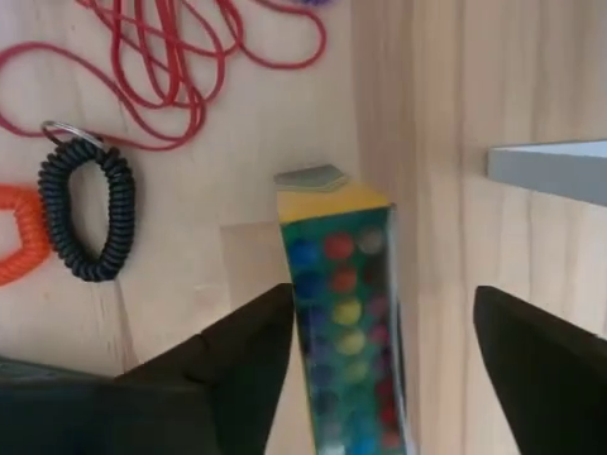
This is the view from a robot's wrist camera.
> If the black coil slid sideways at a constant speed, which way, right or left, would get it out of the photo sooner?
A: left
B: right
A
> Which vertical edge of the frame is not the closest one to the black coil, left or right?
A: left
B: right
B
